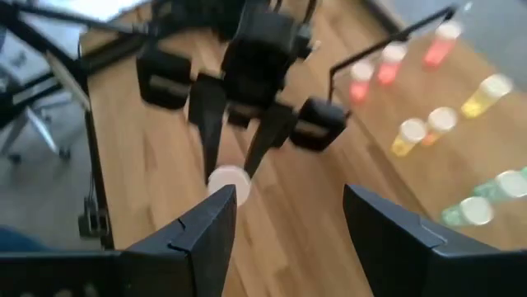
Q1. Would the white cap at (229,174) need to move right or left in this photo to end up aligned with the gripper?
A. left
B. right
A1. B

Q2. What horizontal direction, left or right, takes the yellow bottle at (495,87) to the white cap at (229,174) in this picture?
A. right
B. left
A2. B

Q3. The white cap at (229,174) remains still. In the picture, must the yellow bottle travel down or up to get to it?
A. up
B. down
A3. B

Q4. What is the depth of the yellow bottle relative to the white cap at (229,174), as seen from the camera: farther or closer?
A. closer
B. farther
A4. B

